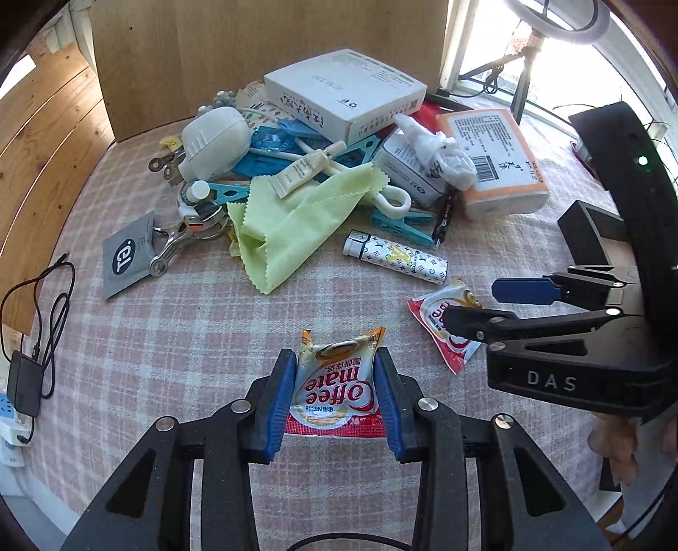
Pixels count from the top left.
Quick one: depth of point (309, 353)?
110mm.
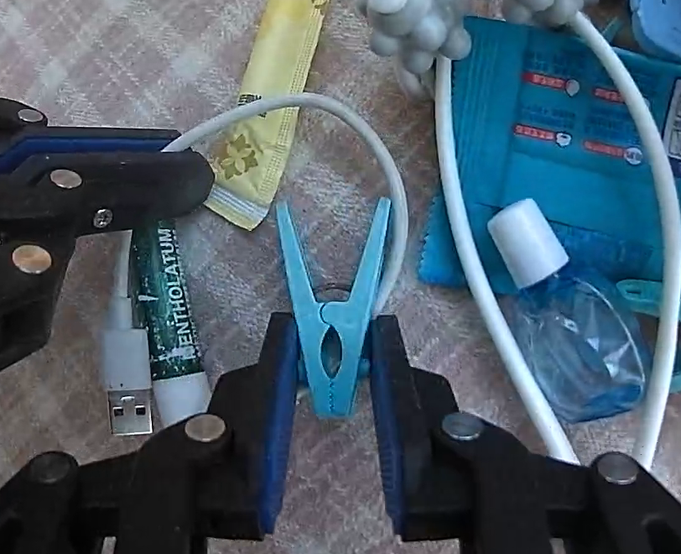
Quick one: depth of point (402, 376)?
102mm.
